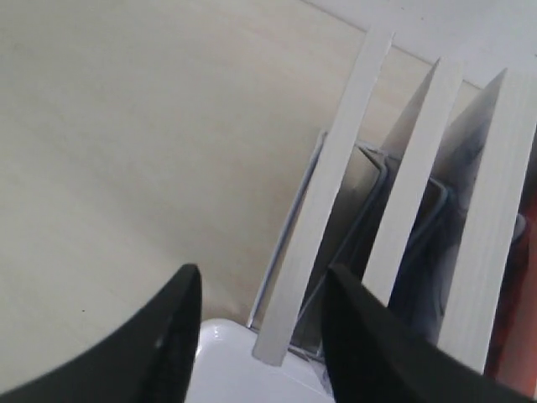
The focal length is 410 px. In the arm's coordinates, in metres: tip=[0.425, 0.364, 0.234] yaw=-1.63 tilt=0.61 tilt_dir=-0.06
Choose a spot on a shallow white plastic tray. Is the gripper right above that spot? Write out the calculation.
Shallow white plastic tray: at (243, 369)
Spot straight below the gripper: (263, 294)
Gap right in the picture ≈ -0.011 m
Gap up in the picture ≈ -0.058 m
Picture right, in the arm's axes = (cos(yaw), sin(yaw)) = (cos(-1.63), sin(-1.63)) = (-0.059, -0.998)
Picture up, in the arm's axes = (-sin(yaw), cos(yaw)) = (0.998, -0.059)
Move = gap right · picture right + gap up · picture up = -0.011 · (-0.059, -0.998) + (-0.058) · (0.998, -0.059) = (-0.057, 0.014) m
New position = tip + move = (0.425, 0.364) + (-0.057, 0.014) = (0.368, 0.378) m
Length of the move = √((-0.057)² + 0.014²) = 0.059 m
Lined up (within 0.02 m)? 0.059 ≥ 0.02, so no
